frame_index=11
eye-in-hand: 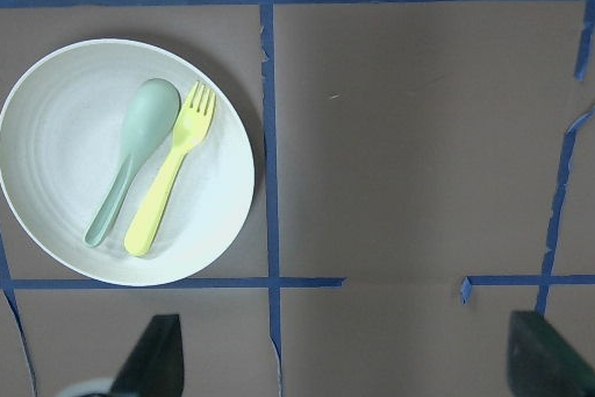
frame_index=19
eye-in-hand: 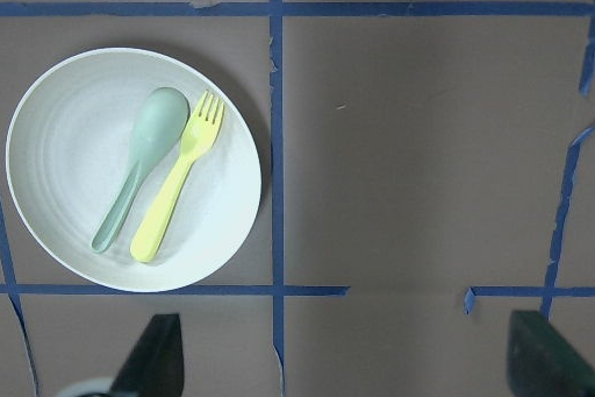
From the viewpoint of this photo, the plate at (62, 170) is 17.3 inches away.
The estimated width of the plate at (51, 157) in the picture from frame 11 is 7.8 inches.
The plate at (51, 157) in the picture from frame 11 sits 17.1 inches from the camera.
